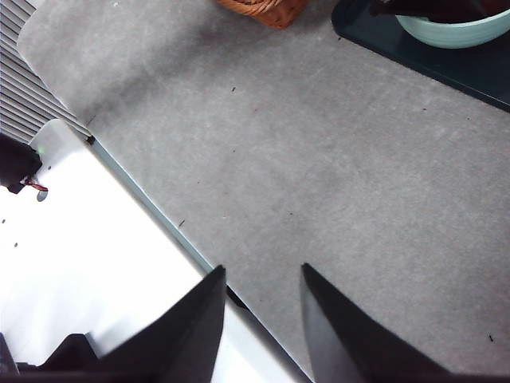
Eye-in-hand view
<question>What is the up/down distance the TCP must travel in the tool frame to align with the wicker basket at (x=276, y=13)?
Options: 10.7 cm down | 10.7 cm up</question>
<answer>10.7 cm up</answer>
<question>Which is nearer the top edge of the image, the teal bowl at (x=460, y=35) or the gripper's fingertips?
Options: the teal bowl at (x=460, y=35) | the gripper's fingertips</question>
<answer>the teal bowl at (x=460, y=35)</answer>
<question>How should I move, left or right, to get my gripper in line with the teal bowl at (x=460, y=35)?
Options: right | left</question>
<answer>right</answer>
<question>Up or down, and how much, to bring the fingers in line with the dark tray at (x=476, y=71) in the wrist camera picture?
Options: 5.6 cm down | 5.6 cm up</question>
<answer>5.6 cm up</answer>
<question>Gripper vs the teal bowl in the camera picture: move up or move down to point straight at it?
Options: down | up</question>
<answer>up</answer>
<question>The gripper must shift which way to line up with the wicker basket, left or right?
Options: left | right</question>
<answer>right</answer>
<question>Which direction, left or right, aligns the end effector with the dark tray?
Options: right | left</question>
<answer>right</answer>
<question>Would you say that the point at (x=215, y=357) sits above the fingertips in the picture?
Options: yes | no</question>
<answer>no</answer>
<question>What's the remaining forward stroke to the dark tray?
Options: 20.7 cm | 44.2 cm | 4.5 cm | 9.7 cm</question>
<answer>20.7 cm</answer>
